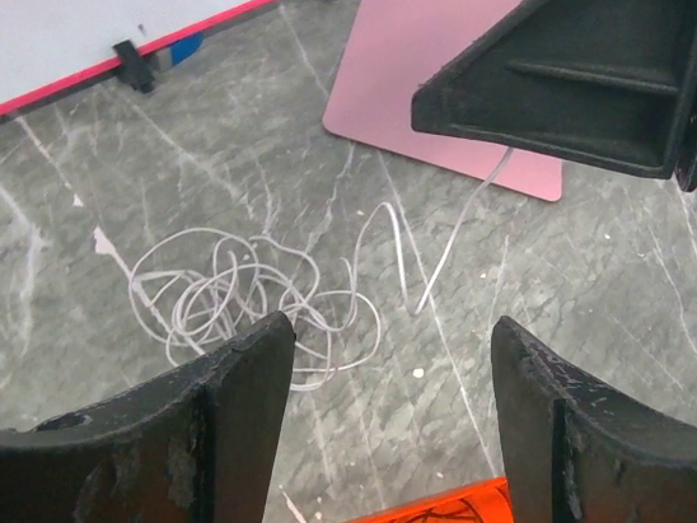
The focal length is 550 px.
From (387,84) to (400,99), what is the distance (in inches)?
0.76

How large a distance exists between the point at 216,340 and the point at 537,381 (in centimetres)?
30.1

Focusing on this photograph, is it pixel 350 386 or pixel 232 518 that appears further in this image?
pixel 350 386

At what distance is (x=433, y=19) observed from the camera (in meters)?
0.54

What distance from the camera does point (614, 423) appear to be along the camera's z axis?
0.07m

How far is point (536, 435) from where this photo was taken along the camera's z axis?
92 millimetres

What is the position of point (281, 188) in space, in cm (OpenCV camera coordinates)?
(-4.9, -5.5, 42.7)

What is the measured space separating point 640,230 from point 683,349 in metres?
0.11

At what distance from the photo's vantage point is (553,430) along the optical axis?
3.18 inches

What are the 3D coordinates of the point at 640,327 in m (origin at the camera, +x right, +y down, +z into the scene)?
(0.243, 0.055, 0.432)

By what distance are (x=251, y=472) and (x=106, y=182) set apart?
0.34 meters

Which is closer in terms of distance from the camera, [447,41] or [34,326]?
[34,326]

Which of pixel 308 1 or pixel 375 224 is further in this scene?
pixel 308 1

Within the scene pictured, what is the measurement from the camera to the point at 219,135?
43.7 centimetres

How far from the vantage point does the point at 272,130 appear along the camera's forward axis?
0.45 metres

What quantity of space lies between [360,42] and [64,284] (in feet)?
1.05

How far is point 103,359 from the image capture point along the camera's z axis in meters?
0.35

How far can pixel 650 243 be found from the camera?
0.47 meters

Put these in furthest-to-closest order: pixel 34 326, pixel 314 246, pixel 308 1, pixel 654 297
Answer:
pixel 308 1, pixel 654 297, pixel 314 246, pixel 34 326

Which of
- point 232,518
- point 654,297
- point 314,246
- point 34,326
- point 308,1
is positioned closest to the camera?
point 232,518

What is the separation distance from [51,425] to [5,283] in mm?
326

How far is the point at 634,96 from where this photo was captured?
0.14 meters

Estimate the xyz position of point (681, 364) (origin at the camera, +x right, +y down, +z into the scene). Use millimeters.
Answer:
(275, 85, 423)
